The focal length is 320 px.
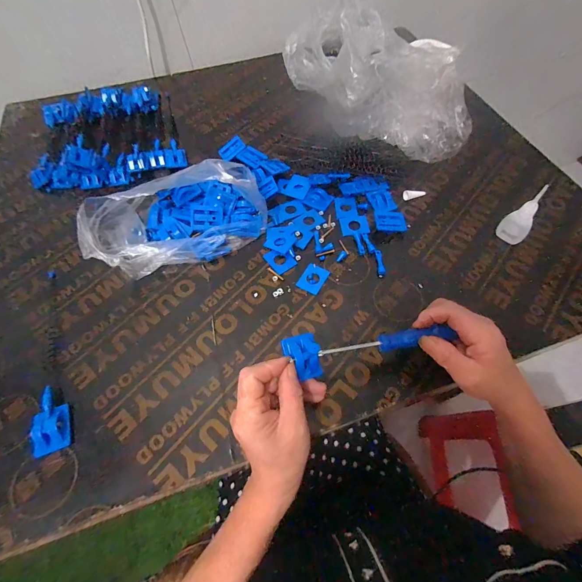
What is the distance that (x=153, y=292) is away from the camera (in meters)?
0.44

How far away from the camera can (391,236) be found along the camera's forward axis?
0.45 metres

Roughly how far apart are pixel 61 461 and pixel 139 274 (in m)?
0.21

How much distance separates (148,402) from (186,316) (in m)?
0.11

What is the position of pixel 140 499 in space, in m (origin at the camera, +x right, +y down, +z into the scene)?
(-0.150, 0.208, 0.326)

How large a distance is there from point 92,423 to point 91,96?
0.61m

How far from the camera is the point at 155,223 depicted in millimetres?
475

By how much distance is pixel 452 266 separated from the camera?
0.43 m

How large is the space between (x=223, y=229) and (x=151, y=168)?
0.704ft

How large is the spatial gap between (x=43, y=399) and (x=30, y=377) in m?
0.04

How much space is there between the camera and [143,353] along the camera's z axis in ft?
1.31

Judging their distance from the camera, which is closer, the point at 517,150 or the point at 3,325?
the point at 3,325

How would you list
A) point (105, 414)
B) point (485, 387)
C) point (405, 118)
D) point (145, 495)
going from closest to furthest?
point (485, 387) < point (145, 495) < point (105, 414) < point (405, 118)

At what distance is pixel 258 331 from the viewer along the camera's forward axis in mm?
401

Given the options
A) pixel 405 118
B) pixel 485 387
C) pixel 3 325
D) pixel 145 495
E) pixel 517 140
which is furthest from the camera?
pixel 517 140

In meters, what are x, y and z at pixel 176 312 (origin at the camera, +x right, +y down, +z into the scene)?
(-0.148, 0.029, 0.421)

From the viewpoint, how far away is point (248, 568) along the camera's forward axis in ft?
0.92

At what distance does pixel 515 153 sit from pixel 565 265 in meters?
0.22

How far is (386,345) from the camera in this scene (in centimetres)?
31.9

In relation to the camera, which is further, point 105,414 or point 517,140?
point 517,140

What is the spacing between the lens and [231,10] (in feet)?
2.26

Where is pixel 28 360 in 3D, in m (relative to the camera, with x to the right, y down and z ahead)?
(-0.313, 0.082, 0.396)

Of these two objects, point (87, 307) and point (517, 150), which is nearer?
point (87, 307)
